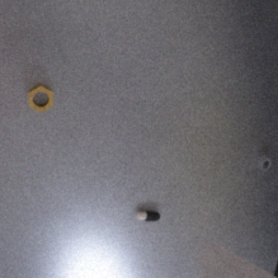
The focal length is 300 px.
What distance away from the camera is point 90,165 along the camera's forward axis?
1.463ft

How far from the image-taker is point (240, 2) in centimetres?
43.1

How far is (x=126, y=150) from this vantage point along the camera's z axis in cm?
45.6

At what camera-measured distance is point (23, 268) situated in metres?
0.48

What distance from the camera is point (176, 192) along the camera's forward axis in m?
0.52

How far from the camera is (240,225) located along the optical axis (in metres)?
0.62

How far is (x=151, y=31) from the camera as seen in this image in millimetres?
402
